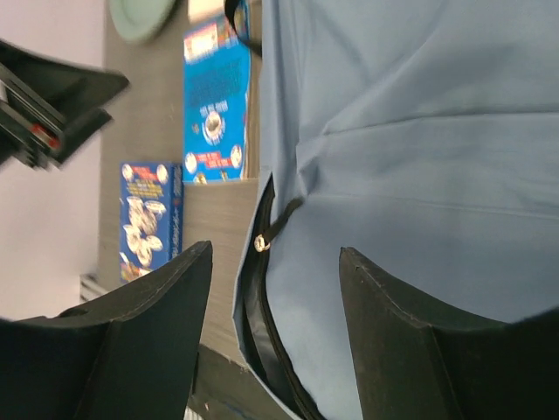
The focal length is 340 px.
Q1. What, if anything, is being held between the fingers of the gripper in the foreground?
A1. Nothing

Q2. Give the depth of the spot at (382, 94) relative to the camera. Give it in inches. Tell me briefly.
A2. 9.1 inches, roughly.

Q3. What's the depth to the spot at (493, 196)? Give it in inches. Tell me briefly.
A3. 8.8 inches, roughly.

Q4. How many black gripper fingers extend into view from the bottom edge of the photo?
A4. Two fingers

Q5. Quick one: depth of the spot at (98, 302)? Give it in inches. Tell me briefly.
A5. 3.2 inches or so.

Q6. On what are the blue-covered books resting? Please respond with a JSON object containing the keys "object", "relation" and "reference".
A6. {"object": "blue-covered books", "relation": "on", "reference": "brown surface"}

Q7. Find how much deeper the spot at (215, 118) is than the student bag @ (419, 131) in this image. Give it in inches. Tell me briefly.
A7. Estimated 6.9 inches.

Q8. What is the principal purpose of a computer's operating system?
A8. An operating system manages the computer's hardware and provides services that allow programs to run.

